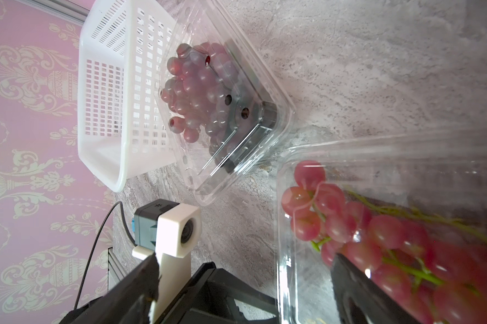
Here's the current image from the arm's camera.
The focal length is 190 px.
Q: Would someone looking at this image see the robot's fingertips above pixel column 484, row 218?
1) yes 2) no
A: 2) no
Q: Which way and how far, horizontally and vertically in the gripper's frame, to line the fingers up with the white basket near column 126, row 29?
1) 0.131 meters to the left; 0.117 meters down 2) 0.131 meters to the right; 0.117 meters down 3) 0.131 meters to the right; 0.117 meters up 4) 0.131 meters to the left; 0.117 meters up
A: 4) 0.131 meters to the left; 0.117 meters up
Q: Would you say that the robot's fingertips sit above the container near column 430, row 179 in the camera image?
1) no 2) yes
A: 1) no
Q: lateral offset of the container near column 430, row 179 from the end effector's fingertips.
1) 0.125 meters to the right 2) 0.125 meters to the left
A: 1) 0.125 meters to the right
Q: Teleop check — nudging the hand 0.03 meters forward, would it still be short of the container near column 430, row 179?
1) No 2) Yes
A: 2) Yes
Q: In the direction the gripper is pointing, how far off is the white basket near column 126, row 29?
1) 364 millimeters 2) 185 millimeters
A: 2) 185 millimeters
